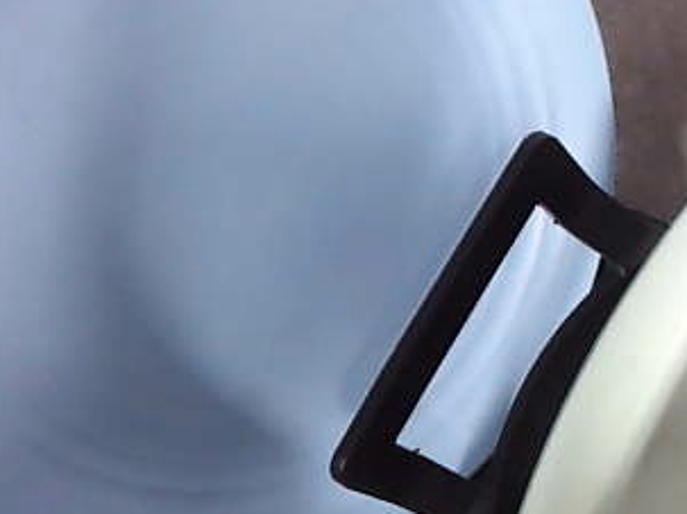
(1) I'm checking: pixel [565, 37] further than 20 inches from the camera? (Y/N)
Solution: N
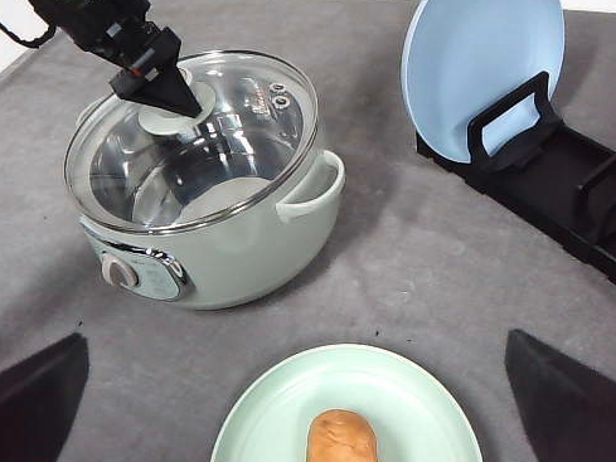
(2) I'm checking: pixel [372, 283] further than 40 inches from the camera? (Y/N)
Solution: N
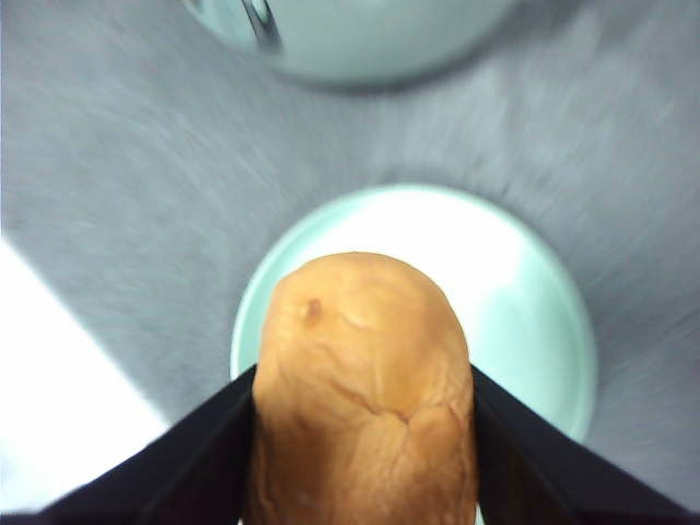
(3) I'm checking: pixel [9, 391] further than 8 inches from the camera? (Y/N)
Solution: Y
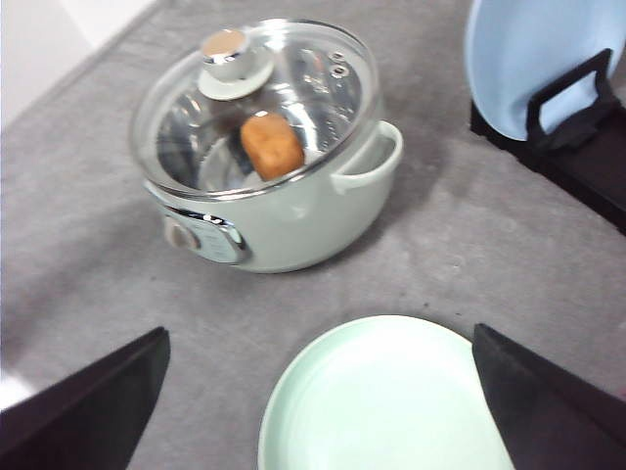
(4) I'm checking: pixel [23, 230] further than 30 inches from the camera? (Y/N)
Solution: N
